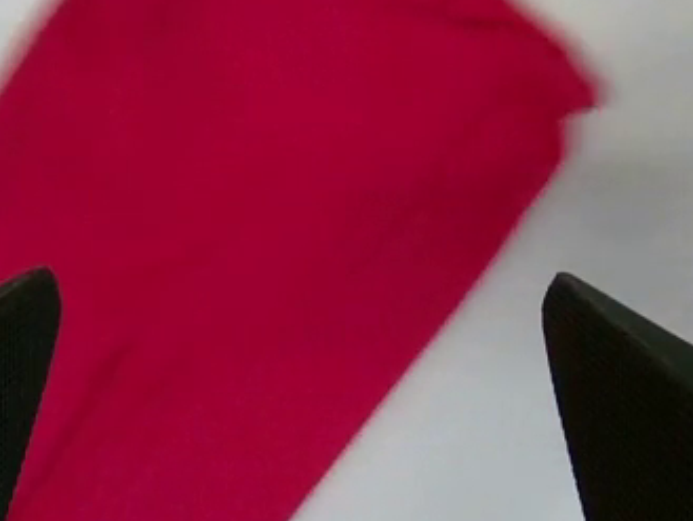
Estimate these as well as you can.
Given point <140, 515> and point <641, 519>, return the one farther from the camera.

Looking at point <140, 515> and point <641, 519>, the one further back is point <140, 515>.

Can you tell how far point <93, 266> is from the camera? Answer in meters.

The range from the camera to point <93, 266> is 0.381 m.

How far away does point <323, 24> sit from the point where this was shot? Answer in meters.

Point <323, 24> lies at roughly 0.380 m from the camera.

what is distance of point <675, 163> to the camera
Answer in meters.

The range from the camera to point <675, 163> is 0.387 m.

